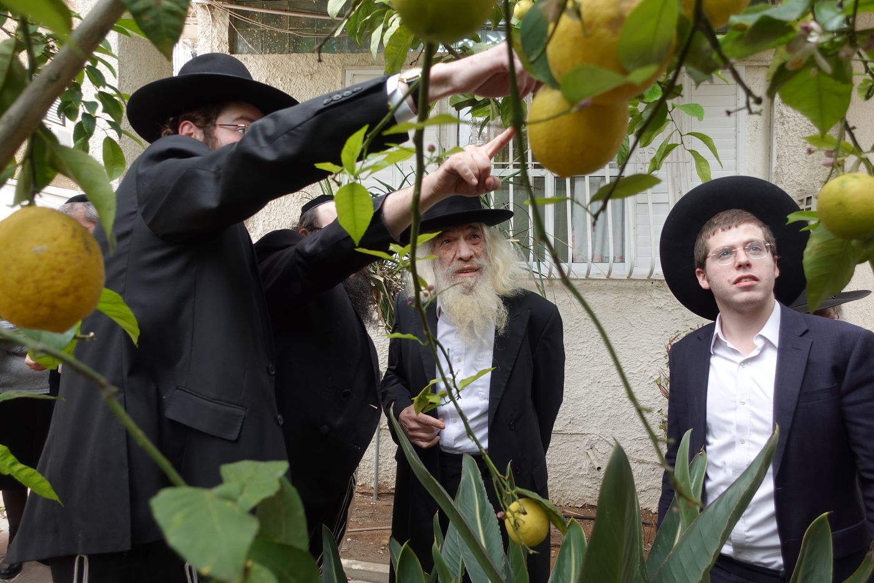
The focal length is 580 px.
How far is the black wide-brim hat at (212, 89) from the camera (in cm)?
124.1
